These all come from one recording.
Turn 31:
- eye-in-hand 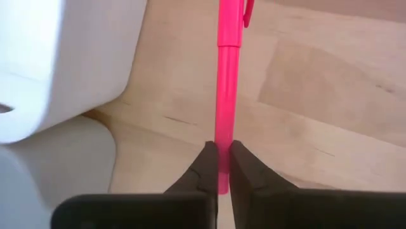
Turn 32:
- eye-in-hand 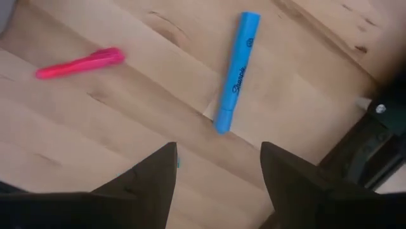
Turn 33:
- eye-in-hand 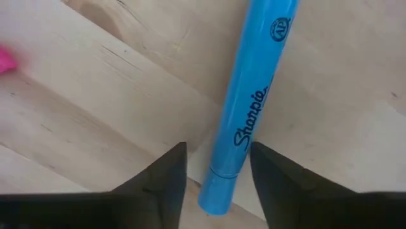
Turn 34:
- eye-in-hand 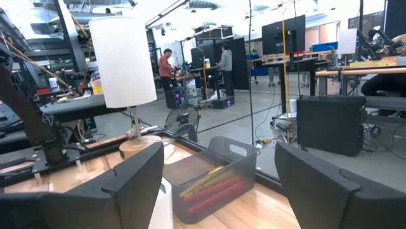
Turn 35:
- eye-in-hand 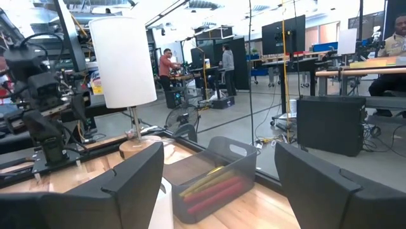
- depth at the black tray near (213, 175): 358 millimeters.
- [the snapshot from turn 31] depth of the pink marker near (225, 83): 123 millimeters.
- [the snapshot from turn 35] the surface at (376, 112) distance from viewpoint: 2632 millimeters.
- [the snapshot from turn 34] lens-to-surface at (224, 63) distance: 4486 millimeters.
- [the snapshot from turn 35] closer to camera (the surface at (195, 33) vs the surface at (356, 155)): The surface at (356, 155).
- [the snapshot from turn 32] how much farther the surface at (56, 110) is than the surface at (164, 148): 122 millimeters.
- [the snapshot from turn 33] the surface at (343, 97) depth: 100 millimeters.
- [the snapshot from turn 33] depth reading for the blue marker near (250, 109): 86 millimeters.
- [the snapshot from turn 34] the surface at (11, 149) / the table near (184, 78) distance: 3826 millimeters.
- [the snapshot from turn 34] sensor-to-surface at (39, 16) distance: 4326 millimeters.
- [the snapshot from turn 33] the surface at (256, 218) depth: 132 millimeters.
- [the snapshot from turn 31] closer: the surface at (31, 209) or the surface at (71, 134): The surface at (31, 209).
